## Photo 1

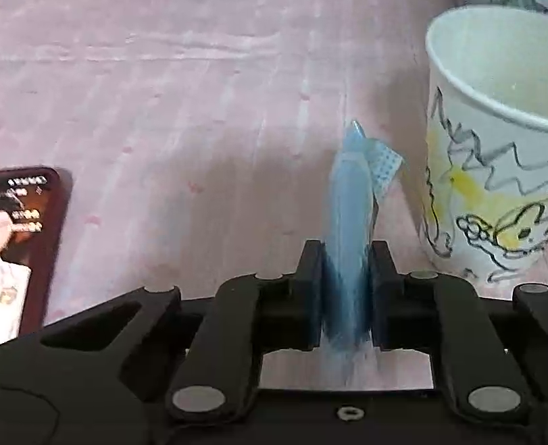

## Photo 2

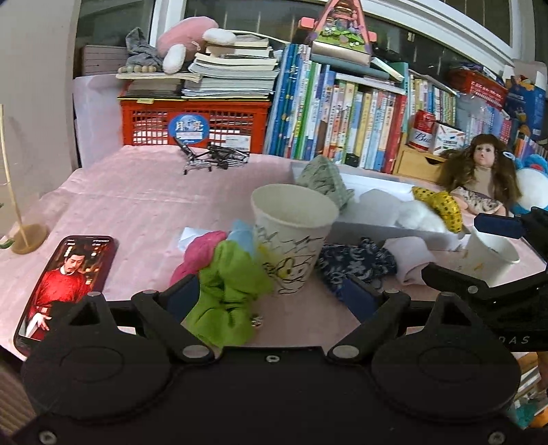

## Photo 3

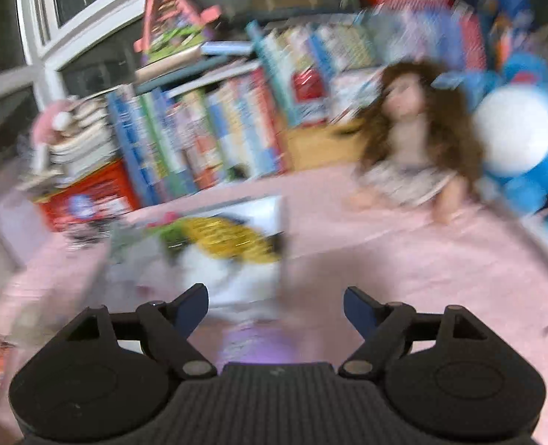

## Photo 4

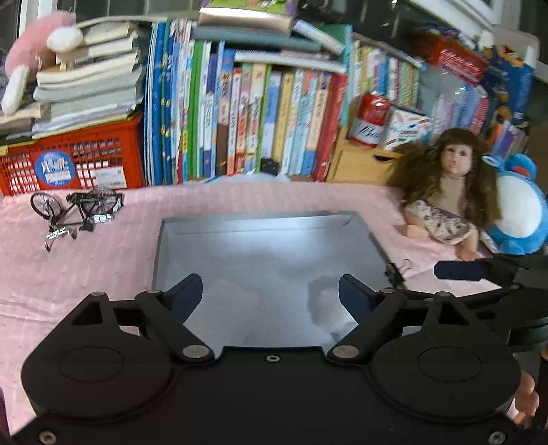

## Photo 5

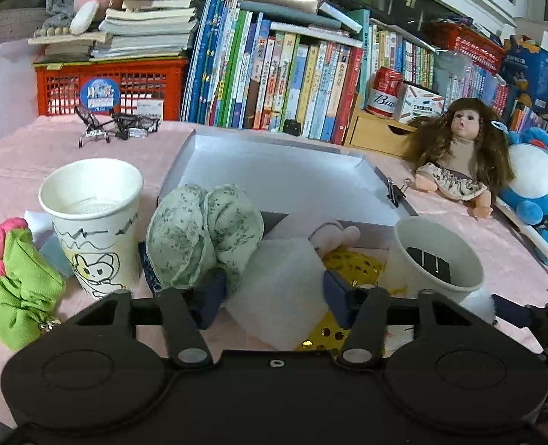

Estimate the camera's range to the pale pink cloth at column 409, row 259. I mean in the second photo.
25.5 cm
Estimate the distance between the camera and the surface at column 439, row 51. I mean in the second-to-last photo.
42.7 cm
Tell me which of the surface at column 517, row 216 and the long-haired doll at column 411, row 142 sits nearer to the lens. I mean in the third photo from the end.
the surface at column 517, row 216
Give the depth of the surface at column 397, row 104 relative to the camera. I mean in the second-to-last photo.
47.9 cm
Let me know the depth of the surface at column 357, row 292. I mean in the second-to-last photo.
11.5 cm
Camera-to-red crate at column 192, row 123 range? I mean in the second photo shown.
57.3 cm
